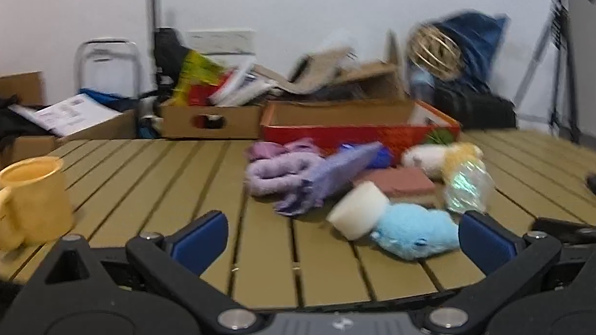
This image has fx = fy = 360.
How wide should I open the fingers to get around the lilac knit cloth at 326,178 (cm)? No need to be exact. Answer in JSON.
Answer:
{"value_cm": 4}
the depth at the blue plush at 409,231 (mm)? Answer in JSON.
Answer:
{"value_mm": 324}
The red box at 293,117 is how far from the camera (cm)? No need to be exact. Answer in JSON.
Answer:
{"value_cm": 78}
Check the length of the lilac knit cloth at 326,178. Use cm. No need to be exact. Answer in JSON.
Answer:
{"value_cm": 14}
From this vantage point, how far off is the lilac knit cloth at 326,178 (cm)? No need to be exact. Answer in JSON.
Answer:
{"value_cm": 39}
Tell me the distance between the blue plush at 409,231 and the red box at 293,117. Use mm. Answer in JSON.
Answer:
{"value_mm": 502}
